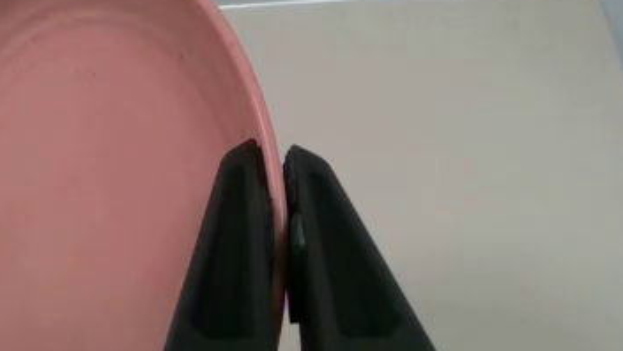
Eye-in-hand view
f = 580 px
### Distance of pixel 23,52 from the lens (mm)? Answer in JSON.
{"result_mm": 166}

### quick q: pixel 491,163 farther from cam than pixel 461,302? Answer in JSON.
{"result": true}

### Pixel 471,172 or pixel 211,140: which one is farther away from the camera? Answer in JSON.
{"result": "pixel 471,172"}

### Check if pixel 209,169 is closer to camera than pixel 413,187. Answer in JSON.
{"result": true}

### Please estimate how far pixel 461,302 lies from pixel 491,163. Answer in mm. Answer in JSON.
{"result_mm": 113}

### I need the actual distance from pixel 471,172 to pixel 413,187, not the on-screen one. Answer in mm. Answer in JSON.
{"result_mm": 41}

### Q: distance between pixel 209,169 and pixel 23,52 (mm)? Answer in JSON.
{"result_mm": 79}

